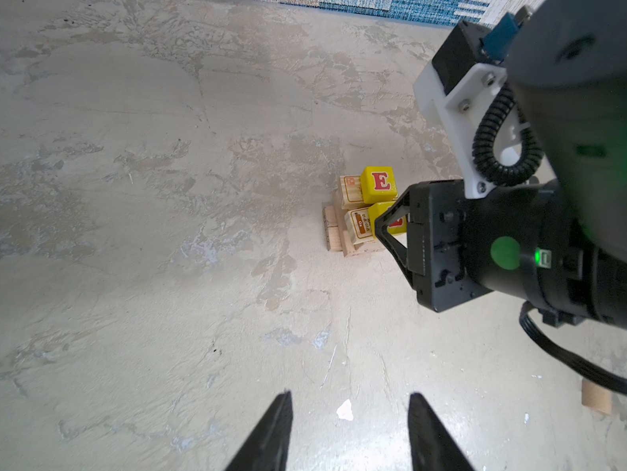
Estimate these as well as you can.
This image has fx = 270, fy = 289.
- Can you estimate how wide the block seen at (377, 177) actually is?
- About 33 millimeters, judging by the image.
